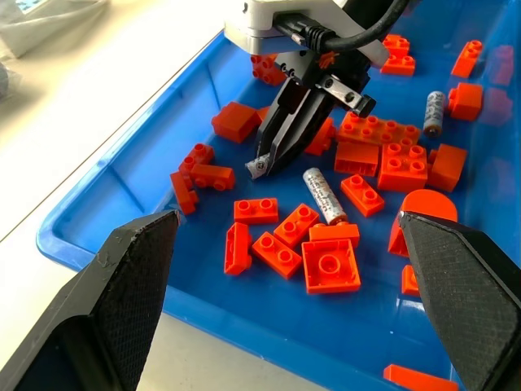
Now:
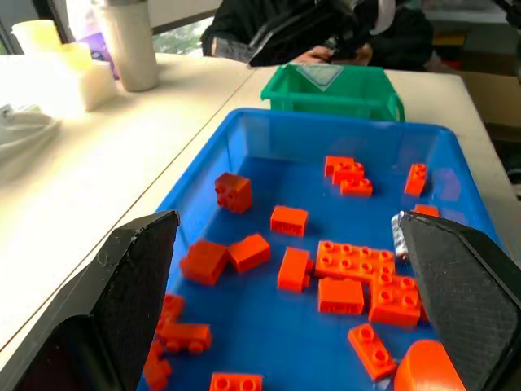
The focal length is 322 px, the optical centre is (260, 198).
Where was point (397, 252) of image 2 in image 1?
[425, 126]
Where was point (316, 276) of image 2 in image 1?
[336, 140]
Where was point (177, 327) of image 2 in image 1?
[205, 167]
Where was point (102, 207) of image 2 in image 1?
[149, 75]
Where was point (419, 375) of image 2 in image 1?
hidden
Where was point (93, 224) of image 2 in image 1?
[140, 89]
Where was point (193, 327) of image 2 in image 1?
[218, 169]
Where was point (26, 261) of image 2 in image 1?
[86, 115]
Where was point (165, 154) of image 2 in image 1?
[209, 28]
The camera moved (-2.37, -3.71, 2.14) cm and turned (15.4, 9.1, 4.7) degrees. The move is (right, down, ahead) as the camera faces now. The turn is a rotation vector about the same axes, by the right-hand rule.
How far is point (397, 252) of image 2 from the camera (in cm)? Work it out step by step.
In image 1: (425, 126)
Lens distortion: small
With the camera's turn undone = (425, 126) rotated by (-15.4, -9.1, -4.7) degrees = (359, 205)
Disparity in y = 205 - 252 = -47 px
Pixels from centre = 205 - 198 = 7 px
Depth = (focal length * move down - pixels from centre * move ahead) / disparity = (322 * (-3.71) - 7 * 2.14) / (-47) = (-1194.62 - 14.98) / (-47) = -1209.6 / (-47) = 25.7 cm
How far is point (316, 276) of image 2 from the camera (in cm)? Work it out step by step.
In image 1: (336, 140)
Lens distortion: small
With the camera's turn undone = (336, 140) rotated by (-15.4, -9.1, -4.7) degrees = (281, 224)
Disparity in y = 224 - 276 = -52 px
Pixels from centre = 224 - 198 = 26 px
Depth = (focal length * move down - pixels from centre * move ahead) / disparity = (322 * (-3.71) - 26 * 2.14) / (-52) = (-1194.62 - 55.64) / (-52) = -1250.26 / (-52) = 24.0 cm
